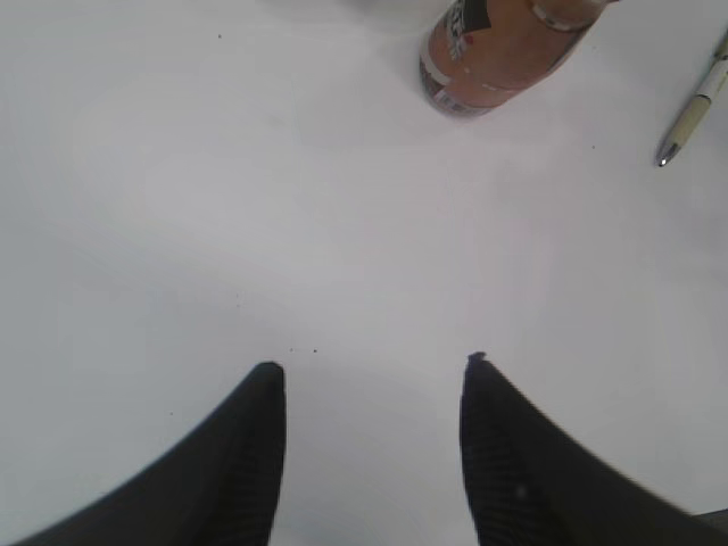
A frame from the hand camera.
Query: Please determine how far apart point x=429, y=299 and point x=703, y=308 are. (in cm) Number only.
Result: 18.8
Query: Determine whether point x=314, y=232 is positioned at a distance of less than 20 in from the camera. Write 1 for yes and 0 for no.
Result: 1
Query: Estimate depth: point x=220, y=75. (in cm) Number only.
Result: 29.6
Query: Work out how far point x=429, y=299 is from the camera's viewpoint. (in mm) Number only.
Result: 321
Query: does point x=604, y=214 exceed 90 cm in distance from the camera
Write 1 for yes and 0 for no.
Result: 0
